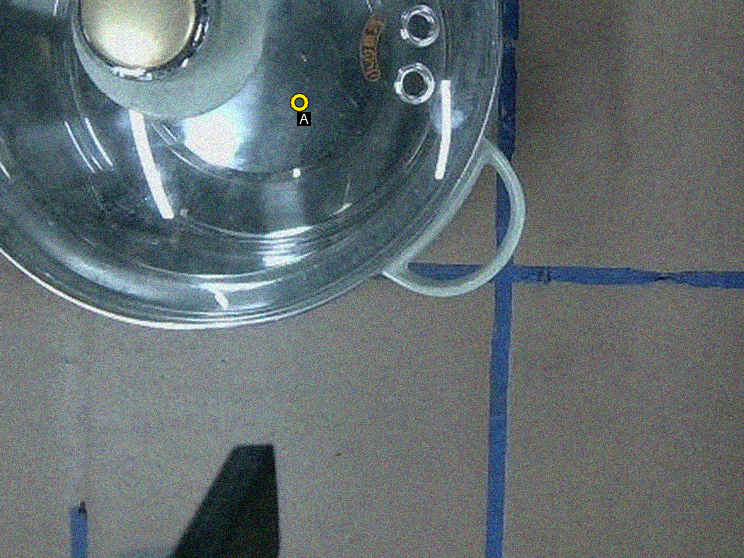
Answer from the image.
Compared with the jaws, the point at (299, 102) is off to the left.
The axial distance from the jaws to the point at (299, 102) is 0.26 m.
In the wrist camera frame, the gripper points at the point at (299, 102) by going up.
